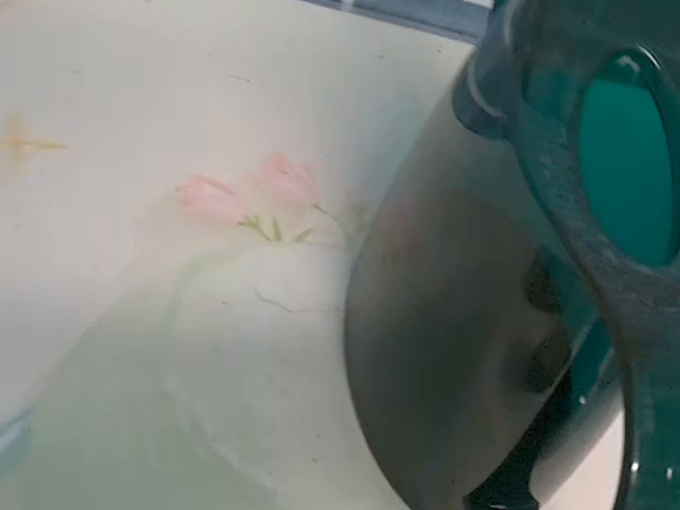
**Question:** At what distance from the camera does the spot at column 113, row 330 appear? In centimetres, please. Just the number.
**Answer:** 27.5

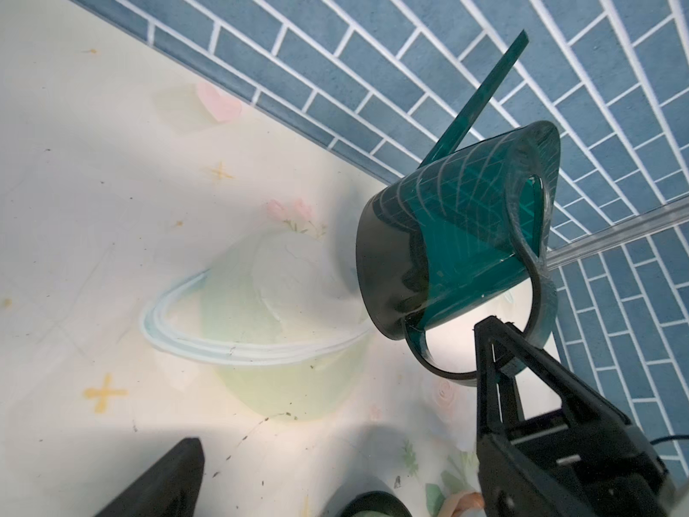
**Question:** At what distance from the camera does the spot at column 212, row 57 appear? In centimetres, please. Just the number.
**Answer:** 35.8

